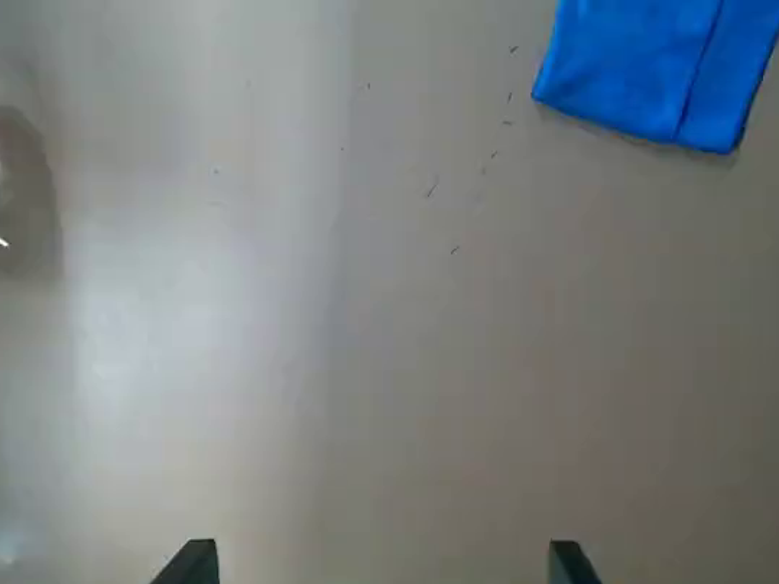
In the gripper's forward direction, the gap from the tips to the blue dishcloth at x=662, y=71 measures 31.6 centimeters.
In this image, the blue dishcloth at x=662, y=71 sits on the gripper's right.
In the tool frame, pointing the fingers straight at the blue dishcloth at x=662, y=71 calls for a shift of 20.2 centimeters right and 24.1 centimeters up.
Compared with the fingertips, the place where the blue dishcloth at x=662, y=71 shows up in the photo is higher.
